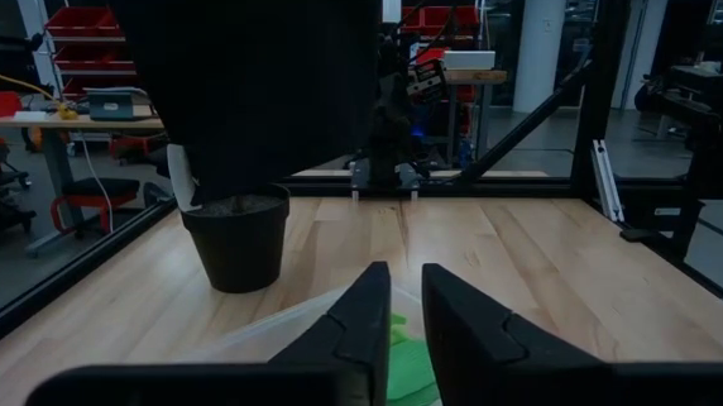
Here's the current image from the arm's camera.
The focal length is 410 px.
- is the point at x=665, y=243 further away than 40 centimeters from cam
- yes
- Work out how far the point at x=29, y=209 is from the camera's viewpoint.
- roughly 321.0 centimeters
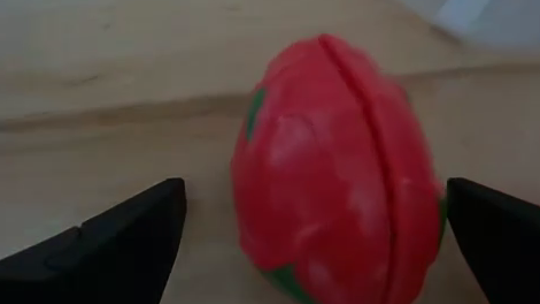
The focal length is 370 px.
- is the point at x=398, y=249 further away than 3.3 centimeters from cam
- yes
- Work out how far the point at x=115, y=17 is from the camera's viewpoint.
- roughly 12.3 centimeters
